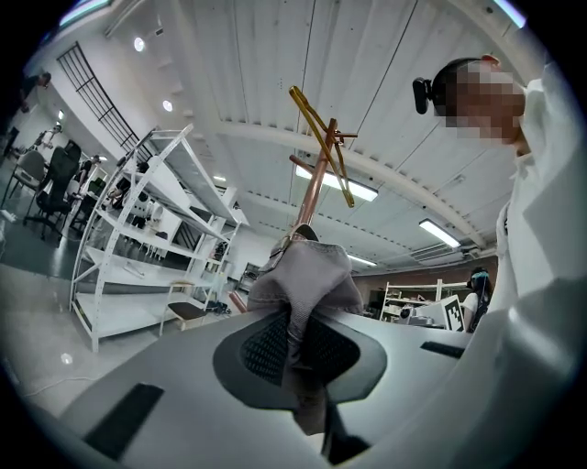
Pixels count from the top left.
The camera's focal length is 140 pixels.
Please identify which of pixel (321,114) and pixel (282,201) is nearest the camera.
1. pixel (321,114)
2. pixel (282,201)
1

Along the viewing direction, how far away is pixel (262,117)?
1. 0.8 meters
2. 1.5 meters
2

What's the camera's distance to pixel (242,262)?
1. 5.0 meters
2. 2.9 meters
1

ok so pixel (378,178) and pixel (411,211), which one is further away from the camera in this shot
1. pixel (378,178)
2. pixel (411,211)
2

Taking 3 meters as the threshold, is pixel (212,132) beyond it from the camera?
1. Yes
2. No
2

